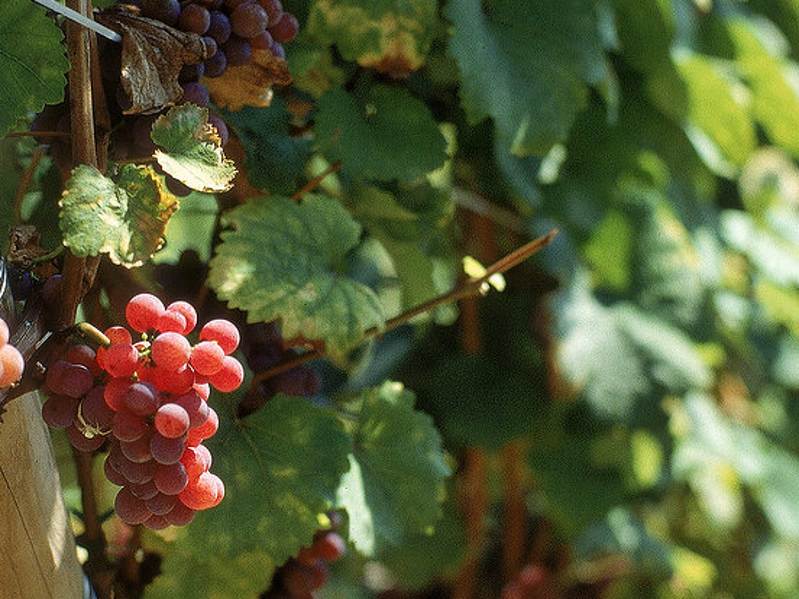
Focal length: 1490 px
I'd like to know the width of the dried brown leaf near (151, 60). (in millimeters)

37

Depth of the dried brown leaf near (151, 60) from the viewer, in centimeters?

53.4

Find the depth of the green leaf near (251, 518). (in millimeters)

585

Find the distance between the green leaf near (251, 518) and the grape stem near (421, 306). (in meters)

0.118

